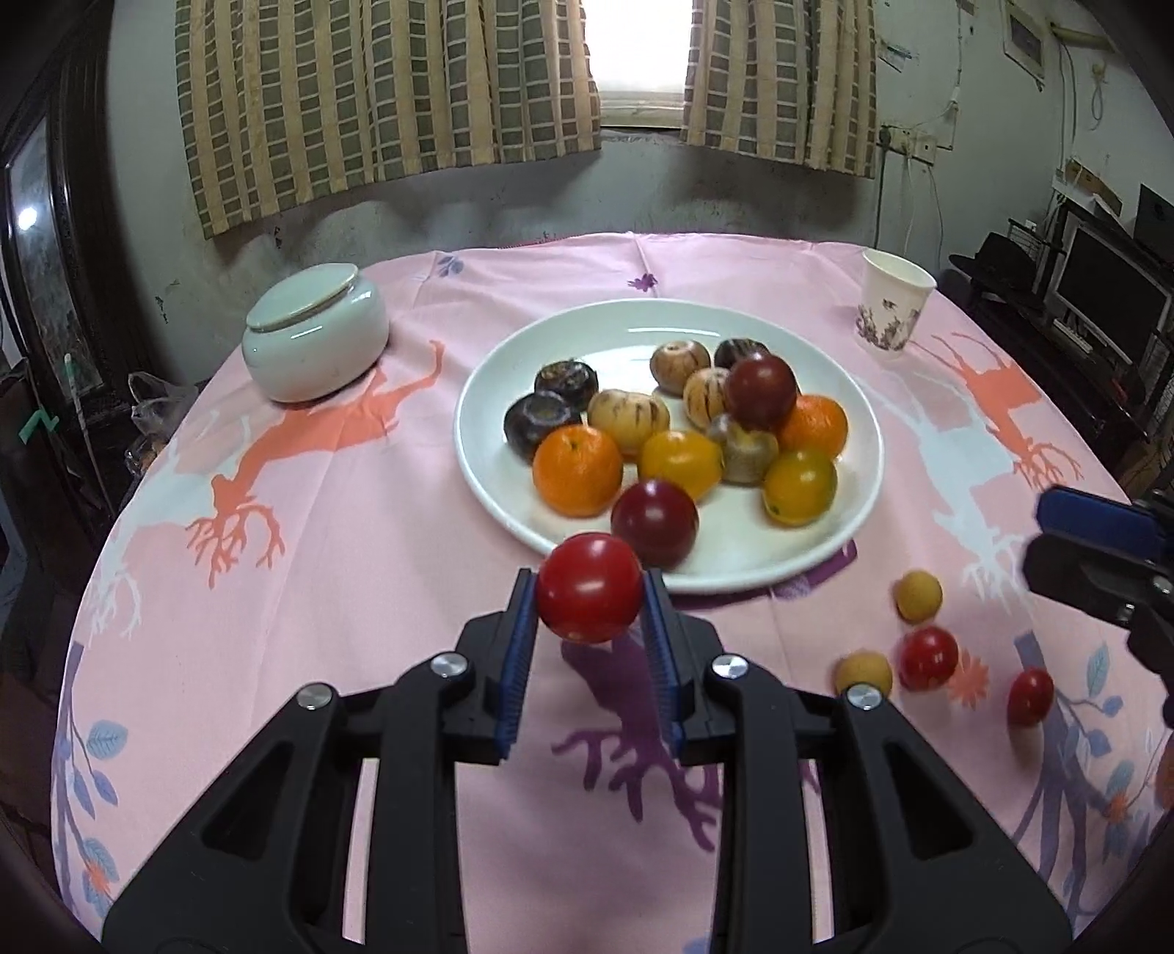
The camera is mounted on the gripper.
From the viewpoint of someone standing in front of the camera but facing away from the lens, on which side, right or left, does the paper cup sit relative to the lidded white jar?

right

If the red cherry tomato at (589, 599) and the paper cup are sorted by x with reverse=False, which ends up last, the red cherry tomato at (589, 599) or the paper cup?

the paper cup

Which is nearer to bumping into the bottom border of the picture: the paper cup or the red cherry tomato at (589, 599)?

the red cherry tomato

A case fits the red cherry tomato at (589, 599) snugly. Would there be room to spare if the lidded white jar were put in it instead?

no

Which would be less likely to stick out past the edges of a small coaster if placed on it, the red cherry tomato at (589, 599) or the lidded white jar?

the red cherry tomato

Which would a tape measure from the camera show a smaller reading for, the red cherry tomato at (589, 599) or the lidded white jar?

the red cherry tomato

